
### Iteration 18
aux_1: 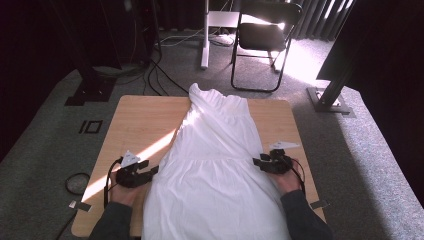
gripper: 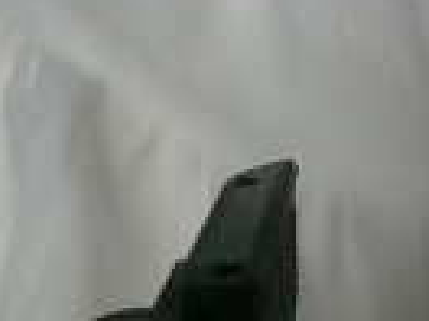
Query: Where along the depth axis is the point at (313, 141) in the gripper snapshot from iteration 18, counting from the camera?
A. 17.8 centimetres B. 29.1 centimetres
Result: A

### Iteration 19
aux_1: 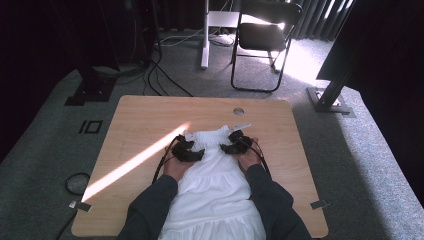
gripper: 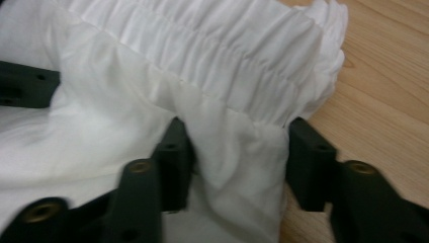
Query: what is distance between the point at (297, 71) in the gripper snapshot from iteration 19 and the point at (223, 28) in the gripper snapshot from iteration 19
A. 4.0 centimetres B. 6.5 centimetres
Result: A
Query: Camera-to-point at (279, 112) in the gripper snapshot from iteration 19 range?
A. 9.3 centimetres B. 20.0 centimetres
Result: A
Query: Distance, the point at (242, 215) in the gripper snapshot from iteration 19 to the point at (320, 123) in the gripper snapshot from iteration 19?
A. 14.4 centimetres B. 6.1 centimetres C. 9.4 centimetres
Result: B
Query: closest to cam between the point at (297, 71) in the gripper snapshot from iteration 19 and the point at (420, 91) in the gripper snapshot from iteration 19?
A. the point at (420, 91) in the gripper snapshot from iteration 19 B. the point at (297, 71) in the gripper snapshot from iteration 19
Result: B
